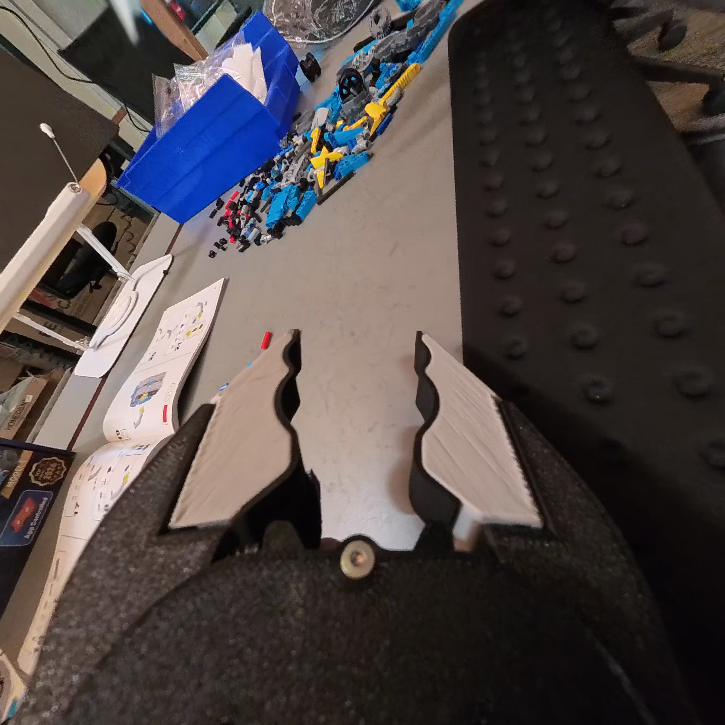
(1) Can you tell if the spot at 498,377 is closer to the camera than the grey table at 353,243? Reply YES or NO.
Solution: YES
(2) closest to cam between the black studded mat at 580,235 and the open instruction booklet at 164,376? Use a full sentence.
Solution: In this photo, of the black studded mat at 580,235 and the open instruction booklet at 164,376, the one closer to the camera is the black studded mat.
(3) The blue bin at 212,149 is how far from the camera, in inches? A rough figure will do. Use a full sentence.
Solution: Seen from the camera, the blue bin at 212,149 lies at a depth of 17 inches.
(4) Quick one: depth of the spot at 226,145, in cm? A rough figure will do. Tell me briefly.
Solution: The spot at 226,145 is at a depth of 44 centimetres.
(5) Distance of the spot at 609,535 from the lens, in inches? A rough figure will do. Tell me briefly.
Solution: The depth of the spot at 609,535 is 2 inches.
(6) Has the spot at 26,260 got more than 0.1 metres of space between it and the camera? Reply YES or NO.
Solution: YES
